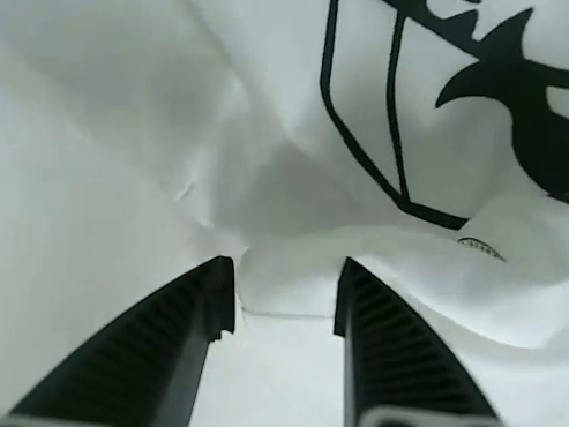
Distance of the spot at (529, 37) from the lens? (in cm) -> 17.0 cm
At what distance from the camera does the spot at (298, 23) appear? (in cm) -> 17.0 cm
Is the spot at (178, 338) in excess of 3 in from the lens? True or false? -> true
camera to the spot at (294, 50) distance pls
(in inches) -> 6.7 in
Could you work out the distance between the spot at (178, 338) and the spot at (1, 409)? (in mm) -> 156 mm
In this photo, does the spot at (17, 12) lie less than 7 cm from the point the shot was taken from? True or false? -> false
